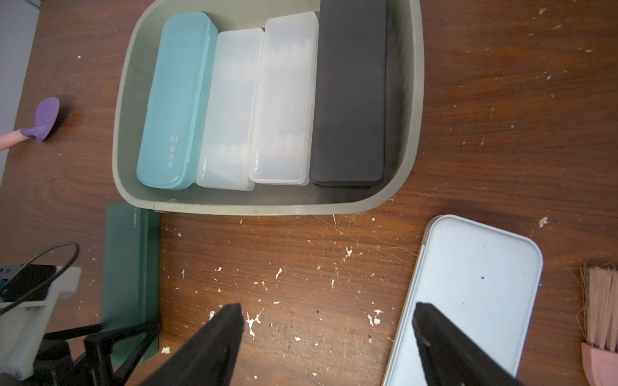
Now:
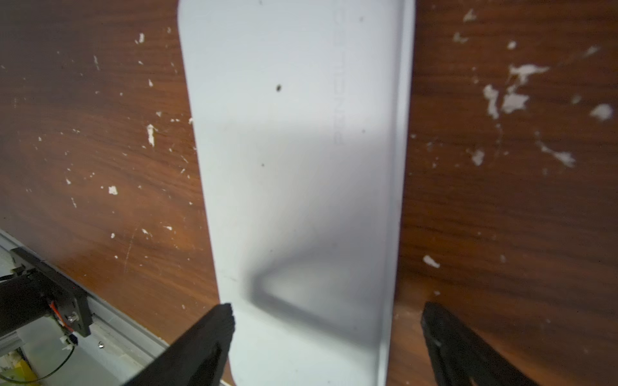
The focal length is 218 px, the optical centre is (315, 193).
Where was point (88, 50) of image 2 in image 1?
[179, 265]
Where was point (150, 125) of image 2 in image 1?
[211, 311]
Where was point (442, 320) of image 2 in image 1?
on the gripper
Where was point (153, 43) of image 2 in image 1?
[225, 272]
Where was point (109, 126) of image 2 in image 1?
[179, 308]
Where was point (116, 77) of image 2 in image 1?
[194, 282]
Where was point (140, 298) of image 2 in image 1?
out of view
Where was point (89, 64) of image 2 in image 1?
[176, 272]
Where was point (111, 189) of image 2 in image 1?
[165, 350]
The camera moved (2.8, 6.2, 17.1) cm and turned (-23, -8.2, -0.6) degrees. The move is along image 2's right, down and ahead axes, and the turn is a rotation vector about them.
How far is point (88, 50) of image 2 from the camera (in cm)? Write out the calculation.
Same point in image 1: (179, 265)
Lens distortion: small, but non-square pixels can throw off triangulation
Depth ≈ 16.2 cm
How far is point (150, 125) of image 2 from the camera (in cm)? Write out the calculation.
Same point in image 1: (211, 311)
Lens distortion: small, but non-square pixels can throw off triangulation
Depth ≈ 15.4 cm
